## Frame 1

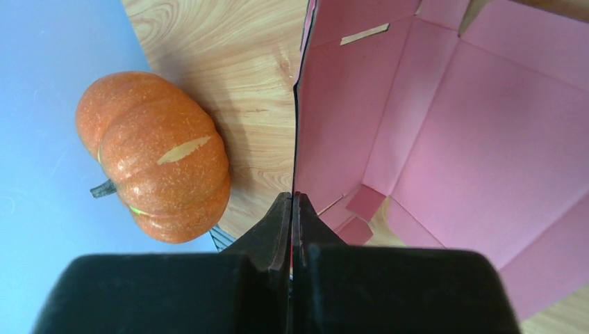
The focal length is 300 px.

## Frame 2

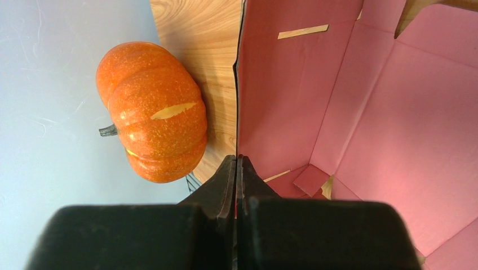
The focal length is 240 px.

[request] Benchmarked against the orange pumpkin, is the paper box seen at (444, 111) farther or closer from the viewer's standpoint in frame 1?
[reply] Closer
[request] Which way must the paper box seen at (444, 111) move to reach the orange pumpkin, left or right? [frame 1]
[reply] Left
